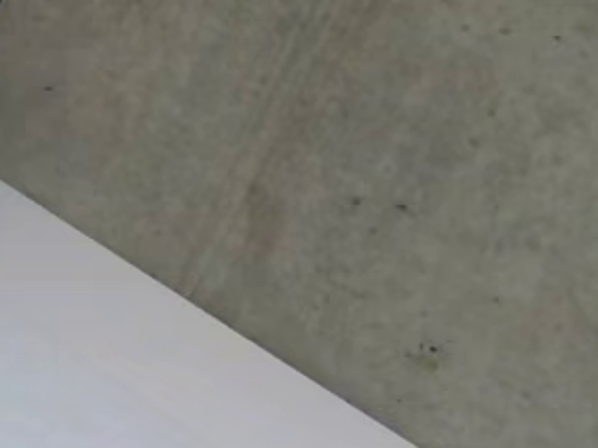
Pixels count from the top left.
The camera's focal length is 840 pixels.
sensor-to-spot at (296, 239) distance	713 millimetres
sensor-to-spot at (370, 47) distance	671 millimetres
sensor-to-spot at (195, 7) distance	721 millimetres
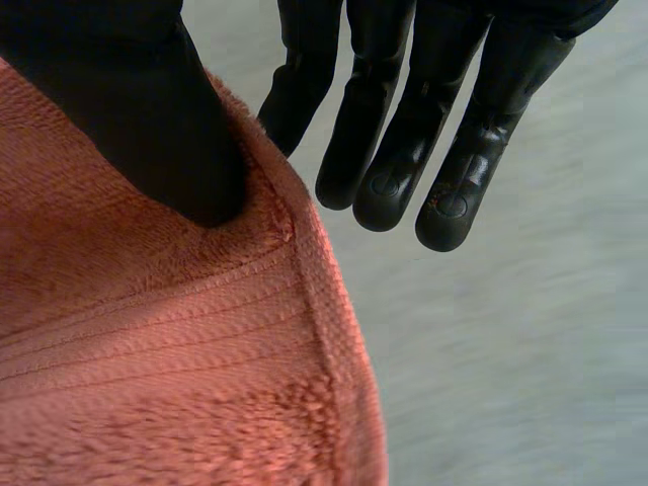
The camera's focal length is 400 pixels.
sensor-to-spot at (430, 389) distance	602 millimetres
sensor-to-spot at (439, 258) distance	585 millimetres
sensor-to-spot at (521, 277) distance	574 millimetres
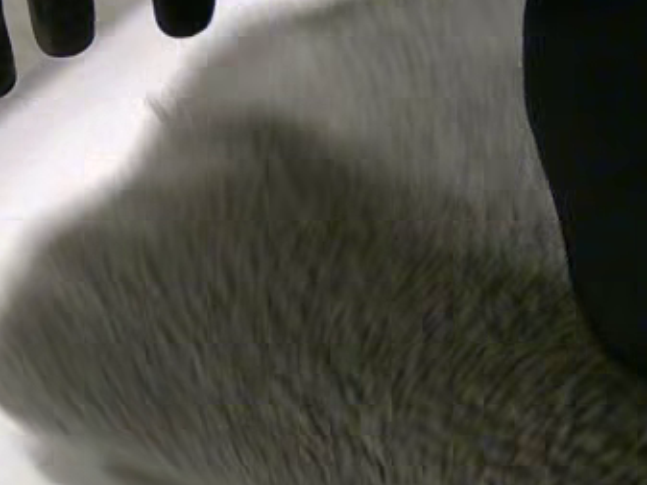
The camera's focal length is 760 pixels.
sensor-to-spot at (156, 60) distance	512 millimetres
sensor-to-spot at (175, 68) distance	474 millimetres
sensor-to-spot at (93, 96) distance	519 millimetres
